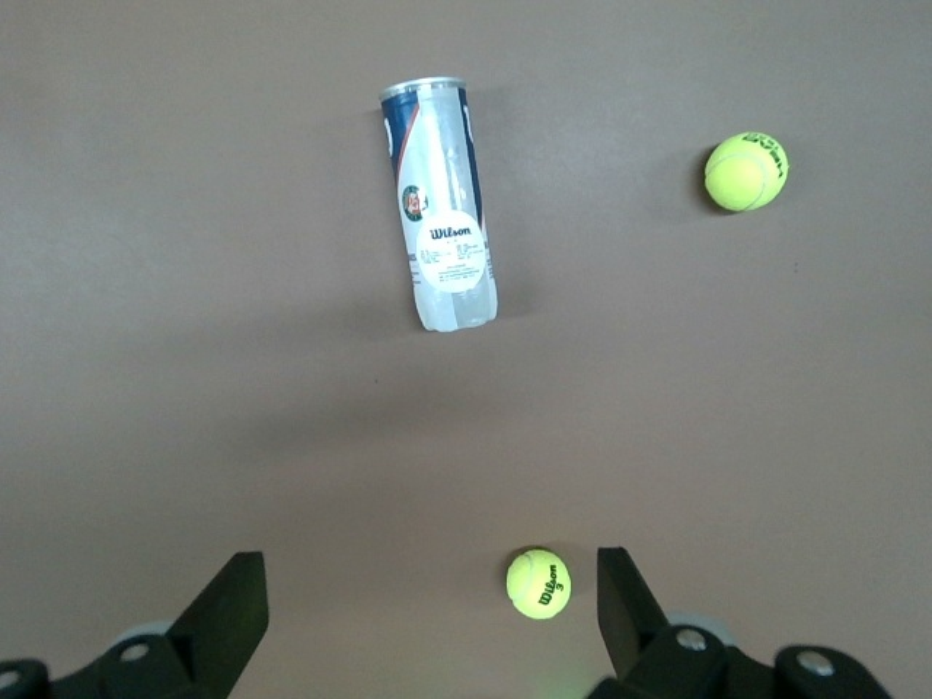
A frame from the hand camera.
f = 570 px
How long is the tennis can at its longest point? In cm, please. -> 20.8 cm
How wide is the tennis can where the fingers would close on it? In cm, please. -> 7.2 cm
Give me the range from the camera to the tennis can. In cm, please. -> 47.4 cm
